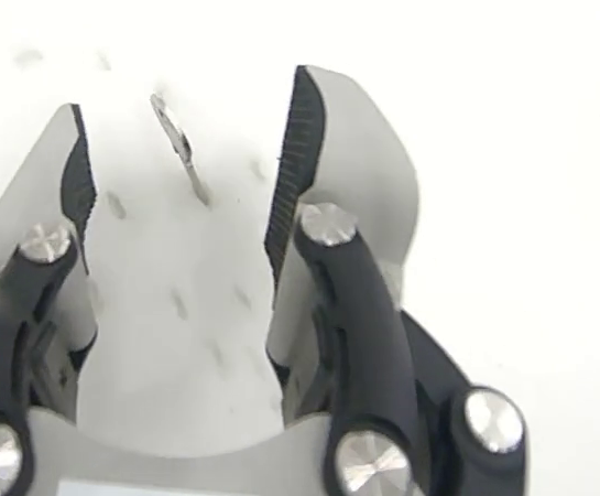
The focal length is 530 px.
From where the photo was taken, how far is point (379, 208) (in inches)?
3.73

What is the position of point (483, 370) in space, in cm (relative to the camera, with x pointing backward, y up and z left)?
(-17.7, -3.2, -5.1)

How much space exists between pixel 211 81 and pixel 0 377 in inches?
4.24

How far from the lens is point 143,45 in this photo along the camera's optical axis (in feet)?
0.466

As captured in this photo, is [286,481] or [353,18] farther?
[353,18]

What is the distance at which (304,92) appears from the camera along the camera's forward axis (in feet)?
0.346

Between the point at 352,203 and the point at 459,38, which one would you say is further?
the point at 459,38

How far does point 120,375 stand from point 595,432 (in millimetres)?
140

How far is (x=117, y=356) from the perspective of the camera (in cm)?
13.7

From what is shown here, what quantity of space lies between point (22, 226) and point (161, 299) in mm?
62

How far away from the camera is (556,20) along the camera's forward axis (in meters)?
0.202

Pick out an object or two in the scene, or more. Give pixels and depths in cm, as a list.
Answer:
- key [180, 144]: 14.4 cm

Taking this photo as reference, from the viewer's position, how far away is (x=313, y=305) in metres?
0.085

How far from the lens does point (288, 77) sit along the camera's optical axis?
159mm

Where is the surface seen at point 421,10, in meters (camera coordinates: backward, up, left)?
(-0.180, 0.080, -0.043)

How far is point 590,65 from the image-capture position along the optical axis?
0.673 ft

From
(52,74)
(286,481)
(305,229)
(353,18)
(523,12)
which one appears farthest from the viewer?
(523,12)

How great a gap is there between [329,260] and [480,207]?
0.109m
